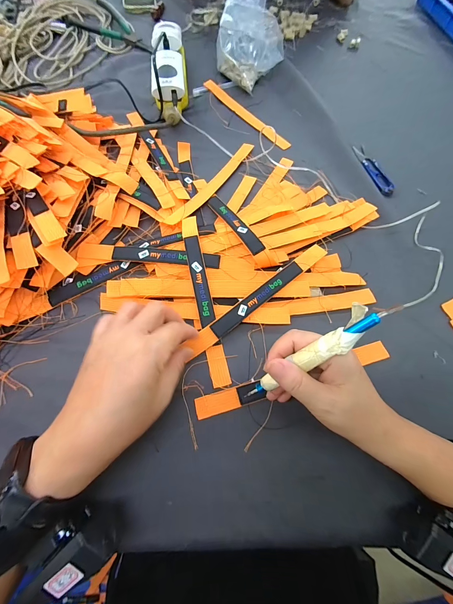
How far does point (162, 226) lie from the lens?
1.143ft

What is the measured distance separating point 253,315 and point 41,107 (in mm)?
435

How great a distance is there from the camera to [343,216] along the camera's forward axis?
36.4 centimetres

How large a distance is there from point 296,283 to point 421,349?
0.541ft

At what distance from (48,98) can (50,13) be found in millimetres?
362

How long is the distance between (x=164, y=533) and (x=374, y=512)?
0.19 m

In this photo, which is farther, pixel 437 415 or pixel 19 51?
pixel 19 51

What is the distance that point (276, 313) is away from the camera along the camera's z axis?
30.1cm

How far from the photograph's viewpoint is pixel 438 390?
28.4 centimetres

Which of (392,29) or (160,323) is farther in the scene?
(392,29)

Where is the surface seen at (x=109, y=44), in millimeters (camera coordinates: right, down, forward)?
(-249, -552, 517)

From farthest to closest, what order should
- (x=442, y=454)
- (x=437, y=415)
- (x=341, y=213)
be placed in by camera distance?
1. (x=341, y=213)
2. (x=437, y=415)
3. (x=442, y=454)

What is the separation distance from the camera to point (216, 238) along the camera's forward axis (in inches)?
12.77

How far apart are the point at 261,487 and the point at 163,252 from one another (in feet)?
0.89

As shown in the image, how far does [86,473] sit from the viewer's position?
0.18 meters

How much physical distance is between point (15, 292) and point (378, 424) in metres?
0.38

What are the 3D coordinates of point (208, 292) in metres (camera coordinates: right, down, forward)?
(-0.021, -0.013, 0.300)

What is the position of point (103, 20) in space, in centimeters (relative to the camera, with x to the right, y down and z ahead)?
(-27.7, -63.9, 54.5)

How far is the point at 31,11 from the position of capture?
506 millimetres

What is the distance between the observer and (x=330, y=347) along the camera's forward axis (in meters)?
0.20

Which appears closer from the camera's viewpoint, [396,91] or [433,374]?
[433,374]

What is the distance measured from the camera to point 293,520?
230 mm

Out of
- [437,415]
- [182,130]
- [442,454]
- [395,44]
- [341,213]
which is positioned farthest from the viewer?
[395,44]
